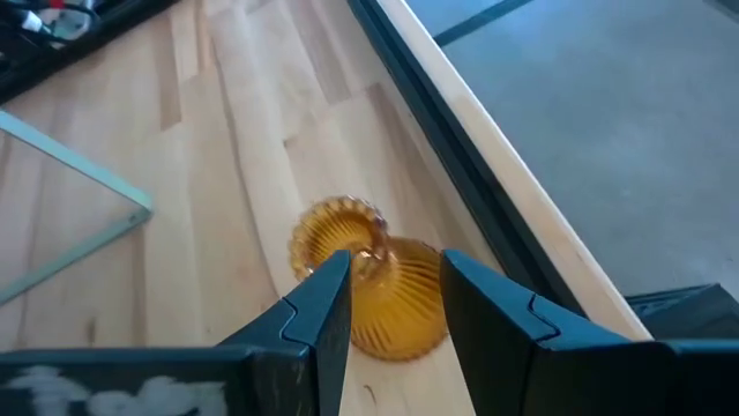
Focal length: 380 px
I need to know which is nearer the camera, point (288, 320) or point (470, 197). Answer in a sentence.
Of point (288, 320) and point (470, 197), nearest the camera position is point (288, 320).
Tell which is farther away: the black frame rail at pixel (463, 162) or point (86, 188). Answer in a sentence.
Depth comparison of the black frame rail at pixel (463, 162) and point (86, 188): the farther is point (86, 188).
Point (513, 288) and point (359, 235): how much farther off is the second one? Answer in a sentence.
The depth gap between point (513, 288) and the farther point (359, 235) is 6.4 cm.
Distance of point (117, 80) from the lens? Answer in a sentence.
By my estimate, point (117, 80) is 42.3 cm from the camera.
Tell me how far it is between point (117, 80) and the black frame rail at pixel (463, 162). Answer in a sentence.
From point (117, 80) to the black frame rail at pixel (463, 162) it is 41.0 cm.
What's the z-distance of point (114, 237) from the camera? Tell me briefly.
The distance between the lens and point (114, 237) is 31.0 cm.
